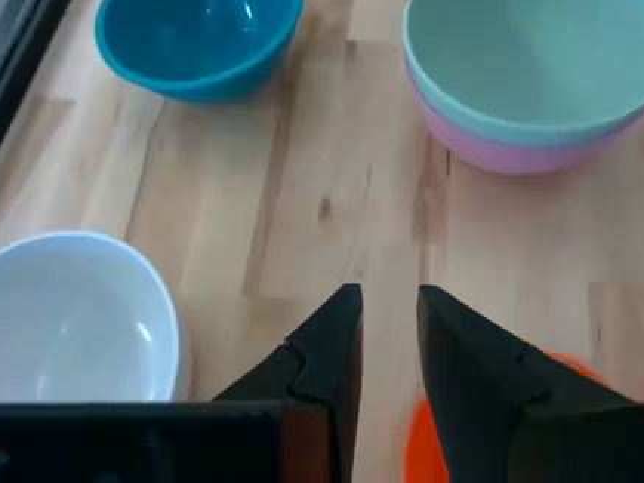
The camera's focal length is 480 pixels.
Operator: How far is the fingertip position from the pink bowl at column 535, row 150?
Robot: 7.1in away.
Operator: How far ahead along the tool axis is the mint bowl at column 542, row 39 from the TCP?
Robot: Still 9.9in.
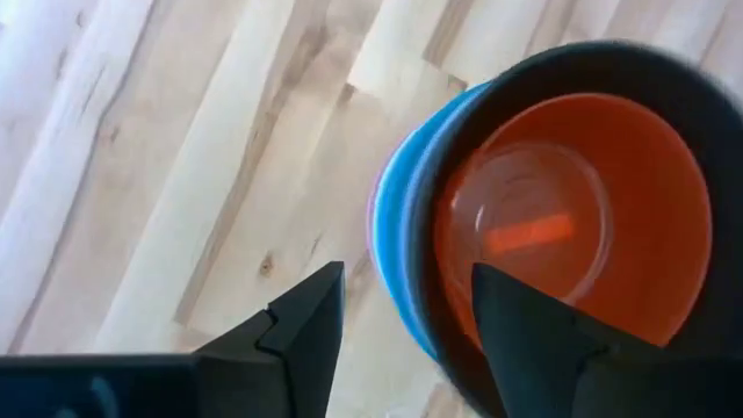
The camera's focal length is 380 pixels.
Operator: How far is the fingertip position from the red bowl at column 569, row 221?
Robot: 4.8in away.
